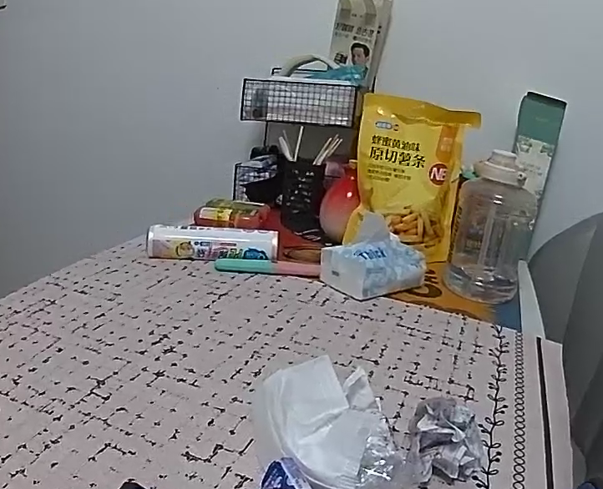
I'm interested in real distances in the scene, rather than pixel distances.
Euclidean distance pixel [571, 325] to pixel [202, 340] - 31 in
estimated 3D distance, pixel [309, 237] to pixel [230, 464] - 25 in
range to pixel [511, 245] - 29 in
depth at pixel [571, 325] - 38 in
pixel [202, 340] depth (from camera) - 22 in
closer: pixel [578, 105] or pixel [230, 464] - pixel [230, 464]
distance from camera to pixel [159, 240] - 30 in
